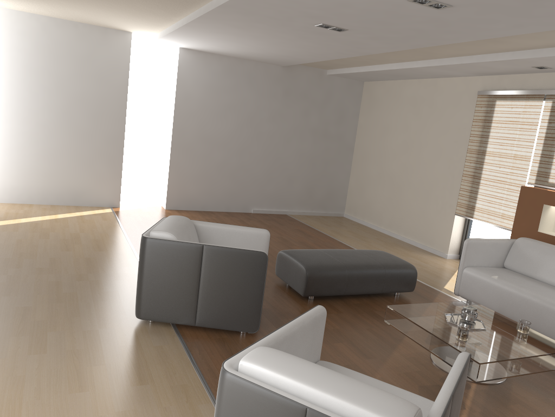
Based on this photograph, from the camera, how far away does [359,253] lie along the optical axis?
497 centimetres

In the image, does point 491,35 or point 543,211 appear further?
point 543,211

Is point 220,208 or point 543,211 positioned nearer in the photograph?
point 543,211

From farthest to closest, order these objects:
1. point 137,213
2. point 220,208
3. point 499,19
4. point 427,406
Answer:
point 220,208
point 137,213
point 499,19
point 427,406

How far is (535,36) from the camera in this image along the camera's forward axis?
4.26m

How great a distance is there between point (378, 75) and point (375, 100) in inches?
32.0

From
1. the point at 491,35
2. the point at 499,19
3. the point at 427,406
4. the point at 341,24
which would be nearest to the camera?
the point at 427,406

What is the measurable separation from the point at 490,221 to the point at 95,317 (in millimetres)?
4842

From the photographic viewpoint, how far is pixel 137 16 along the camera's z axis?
567 cm

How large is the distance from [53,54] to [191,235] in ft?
14.4

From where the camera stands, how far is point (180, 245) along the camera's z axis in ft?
11.0

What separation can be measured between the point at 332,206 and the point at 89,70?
4.71m

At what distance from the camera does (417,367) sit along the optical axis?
3371mm

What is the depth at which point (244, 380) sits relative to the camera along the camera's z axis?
5.47ft

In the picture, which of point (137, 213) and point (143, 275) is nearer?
point (143, 275)

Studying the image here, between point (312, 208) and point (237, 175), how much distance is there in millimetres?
1615

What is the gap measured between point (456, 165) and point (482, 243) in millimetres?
2065

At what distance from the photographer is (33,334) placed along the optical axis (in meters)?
3.14

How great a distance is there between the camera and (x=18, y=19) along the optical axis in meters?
6.36

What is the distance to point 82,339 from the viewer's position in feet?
10.4

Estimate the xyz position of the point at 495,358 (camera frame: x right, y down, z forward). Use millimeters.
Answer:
(1342, 922, 2956)

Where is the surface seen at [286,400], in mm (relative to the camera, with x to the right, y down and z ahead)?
(31, 632, 1584)

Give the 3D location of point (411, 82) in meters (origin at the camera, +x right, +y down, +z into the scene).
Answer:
(2.12, -1.99, 7.59)
